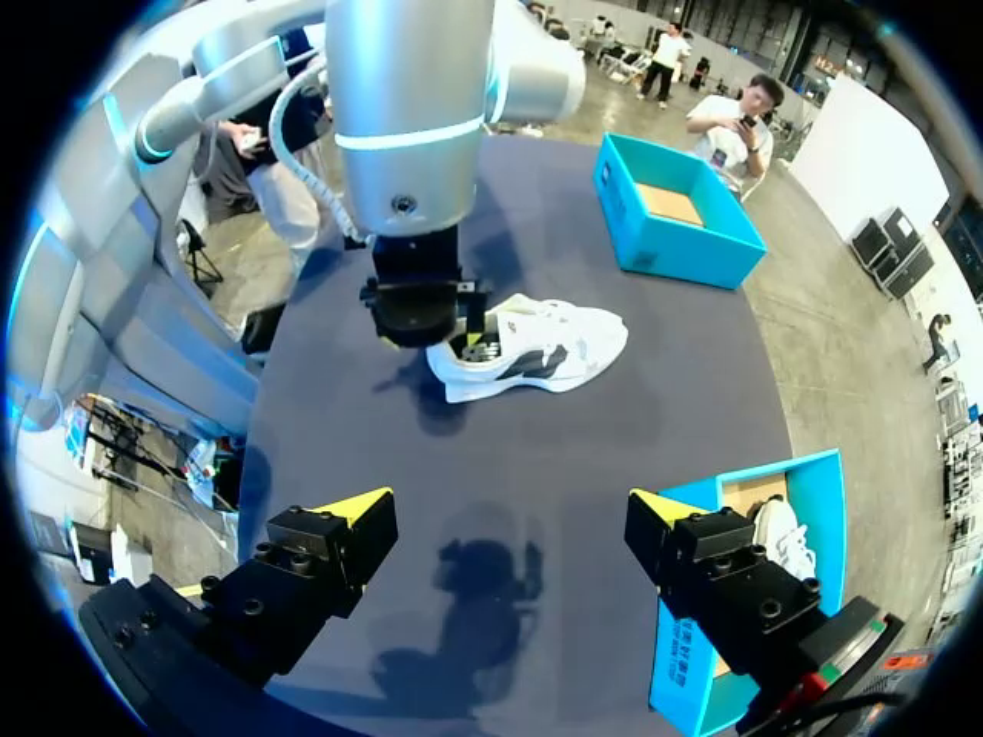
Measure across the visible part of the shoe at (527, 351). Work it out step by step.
Real size ≈ 12.0 cm
Edges: (522, 296), (531, 384)
Size in pixels = √((531 − 522)² + (384 − 296)²) = 88 px
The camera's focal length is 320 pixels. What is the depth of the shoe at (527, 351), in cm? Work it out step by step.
Depth = focal length × real size / size in pixels = 320 × 12.0 / 88 = 43.6 cm
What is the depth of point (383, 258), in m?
0.23
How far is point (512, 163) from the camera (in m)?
0.72
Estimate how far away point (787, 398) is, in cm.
139.3
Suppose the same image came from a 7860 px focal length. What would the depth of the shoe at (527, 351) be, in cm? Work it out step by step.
Depth = focal length × real size / size in pixels = 7860 × 12.0 / 88 = 1071.8 cm
